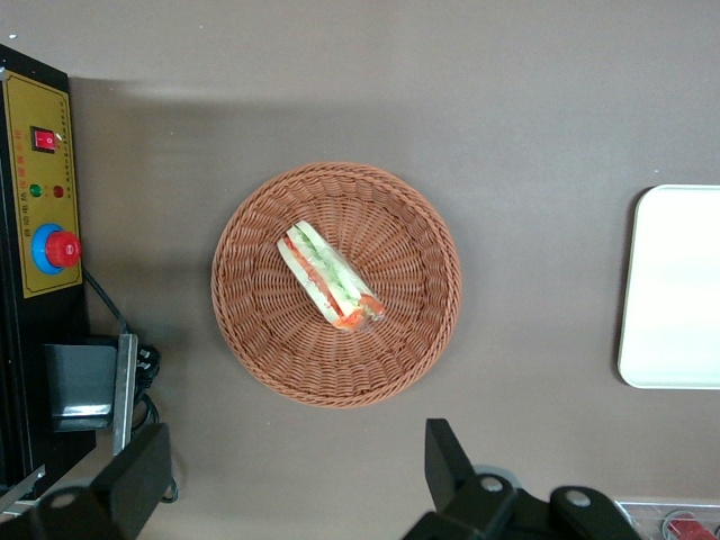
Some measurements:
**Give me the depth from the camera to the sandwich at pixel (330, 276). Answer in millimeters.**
About 466mm from the camera.

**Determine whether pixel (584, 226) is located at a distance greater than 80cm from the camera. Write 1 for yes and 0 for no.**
0

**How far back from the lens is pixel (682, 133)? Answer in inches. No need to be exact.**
21in from the camera.

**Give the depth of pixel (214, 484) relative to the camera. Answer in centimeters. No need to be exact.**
Somewhere near 61cm.

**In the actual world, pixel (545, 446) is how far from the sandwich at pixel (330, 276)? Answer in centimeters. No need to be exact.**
Estimated: 39cm.

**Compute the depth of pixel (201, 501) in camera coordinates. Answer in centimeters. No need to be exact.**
62cm, roughly.

